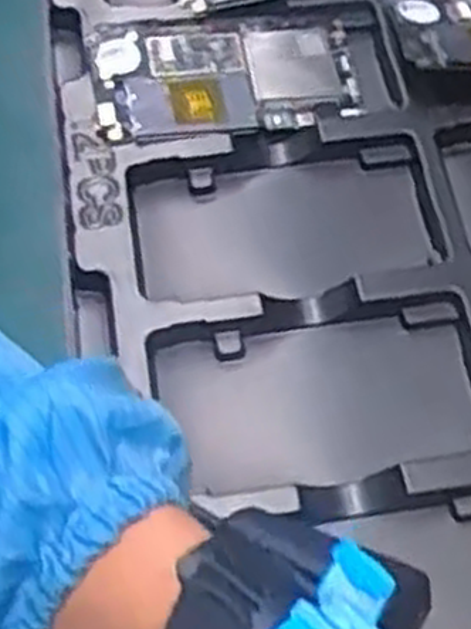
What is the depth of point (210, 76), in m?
0.497
